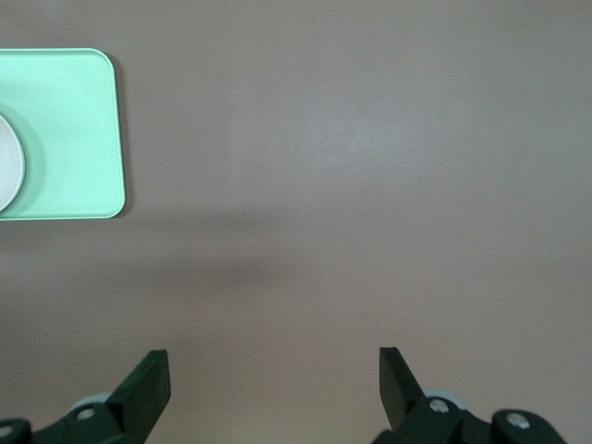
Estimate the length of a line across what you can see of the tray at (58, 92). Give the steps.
Physical size ≈ 26.9 cm
Edges: (62, 49), (62, 218)
Size in the image = 218 − 49 = 169 px
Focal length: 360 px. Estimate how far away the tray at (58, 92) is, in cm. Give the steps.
Depth = focal length × physical size ÷ size in the image = 360 × 26.9 ÷ 169 = 57.3 cm
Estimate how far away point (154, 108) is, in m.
0.573
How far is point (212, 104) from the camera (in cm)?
57.3
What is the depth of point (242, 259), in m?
0.612
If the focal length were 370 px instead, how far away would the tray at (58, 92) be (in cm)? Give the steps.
Depth = focal length × physical size ÷ size in the image = 370 × 26.9 ÷ 169 = 58.9 cm
